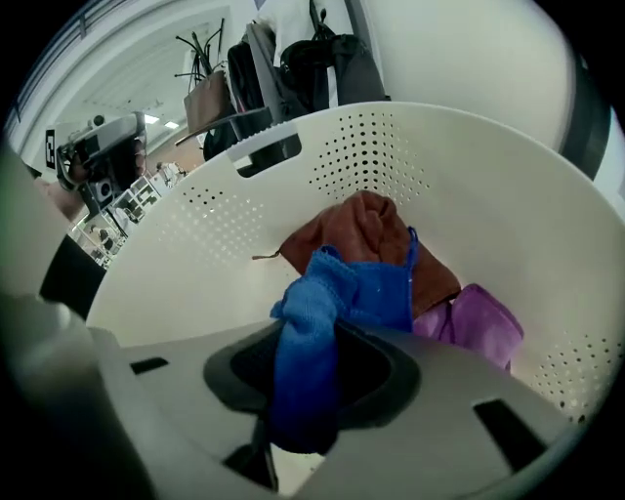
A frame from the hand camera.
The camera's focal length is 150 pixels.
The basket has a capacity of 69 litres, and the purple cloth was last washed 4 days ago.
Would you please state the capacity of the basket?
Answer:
69 litres
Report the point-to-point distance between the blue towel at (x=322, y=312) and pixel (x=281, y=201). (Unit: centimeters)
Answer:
13.1 cm.
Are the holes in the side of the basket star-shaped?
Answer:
No, the holes in the side of the basket are round.
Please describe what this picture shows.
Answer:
A wide-angle view from a gripper looks into a pale perforated basket holding blue, brown and purple cloths, with bags and a bright room visible beyond it.
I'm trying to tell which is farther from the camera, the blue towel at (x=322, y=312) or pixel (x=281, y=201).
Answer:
Pixel (x=281, y=201).
